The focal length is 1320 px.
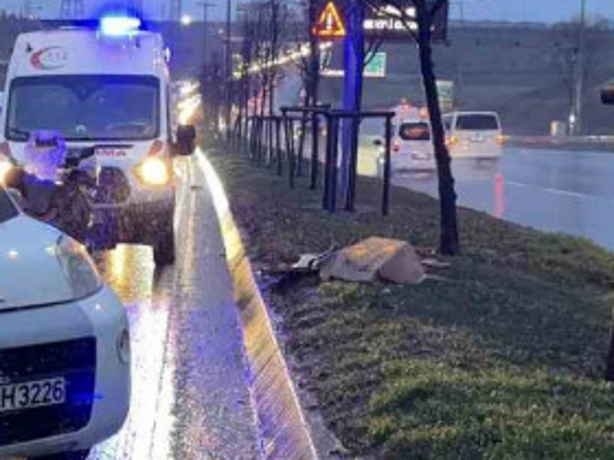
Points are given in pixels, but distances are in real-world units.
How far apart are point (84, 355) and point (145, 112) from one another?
985cm

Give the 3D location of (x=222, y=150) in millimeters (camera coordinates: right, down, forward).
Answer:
(-3150, -2972, 48940)

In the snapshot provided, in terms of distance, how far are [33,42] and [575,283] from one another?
22.2ft

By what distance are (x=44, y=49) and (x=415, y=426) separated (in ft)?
33.1

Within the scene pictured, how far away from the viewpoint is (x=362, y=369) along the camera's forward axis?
784 centimetres

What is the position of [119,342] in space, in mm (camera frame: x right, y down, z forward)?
(-799, 483, 5586)

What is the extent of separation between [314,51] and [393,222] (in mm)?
8794

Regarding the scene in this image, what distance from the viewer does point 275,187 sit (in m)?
25.3

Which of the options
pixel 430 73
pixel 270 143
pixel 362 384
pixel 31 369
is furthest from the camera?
pixel 270 143

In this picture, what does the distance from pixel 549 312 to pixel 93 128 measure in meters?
6.54

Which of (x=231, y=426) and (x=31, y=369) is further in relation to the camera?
(x=231, y=426)

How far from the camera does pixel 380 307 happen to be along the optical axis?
32.1ft

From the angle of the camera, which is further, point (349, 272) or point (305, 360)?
point (349, 272)

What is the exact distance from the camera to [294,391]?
770 cm

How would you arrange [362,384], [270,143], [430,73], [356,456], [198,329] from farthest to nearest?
[270,143]
[430,73]
[198,329]
[362,384]
[356,456]

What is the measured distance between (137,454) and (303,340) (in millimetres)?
2604

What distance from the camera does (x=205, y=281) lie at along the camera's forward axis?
13828mm

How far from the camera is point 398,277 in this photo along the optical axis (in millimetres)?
11025

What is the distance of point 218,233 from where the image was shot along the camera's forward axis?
19.3m

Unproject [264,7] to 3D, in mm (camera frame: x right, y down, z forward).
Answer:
(-1346, -6902, 40959)

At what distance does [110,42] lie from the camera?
15.5 m

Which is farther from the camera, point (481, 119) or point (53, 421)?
point (481, 119)

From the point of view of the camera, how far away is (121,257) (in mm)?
15555
